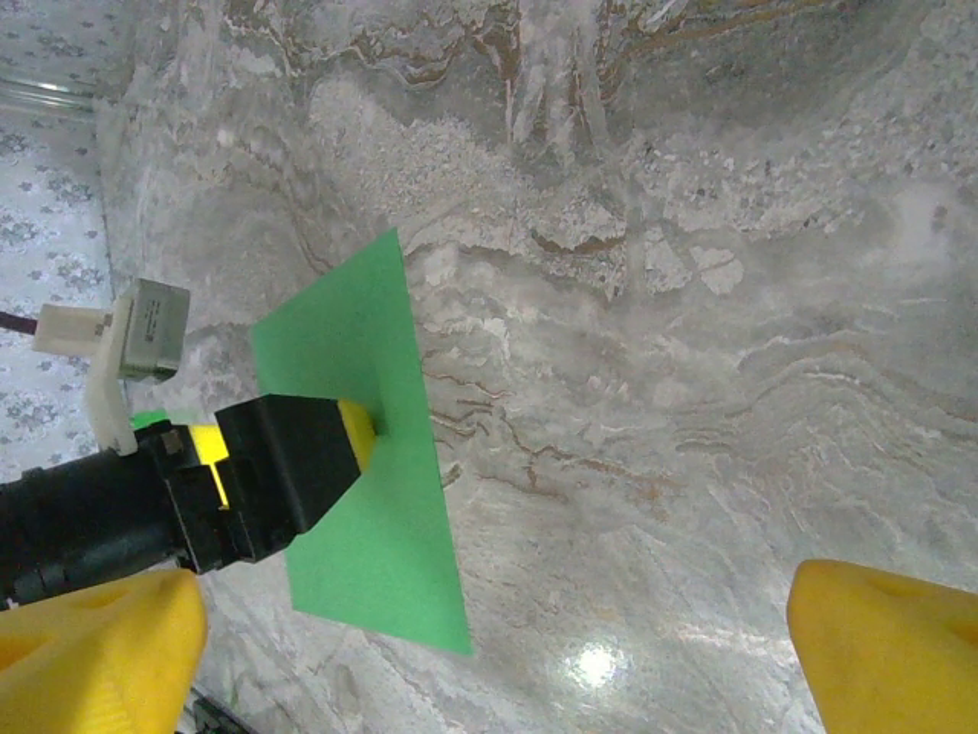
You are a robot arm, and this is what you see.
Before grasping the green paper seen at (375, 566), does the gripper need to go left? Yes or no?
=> Yes
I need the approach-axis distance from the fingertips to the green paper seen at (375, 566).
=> 17 centimetres
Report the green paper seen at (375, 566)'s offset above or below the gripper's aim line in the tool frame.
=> 16 centimetres down
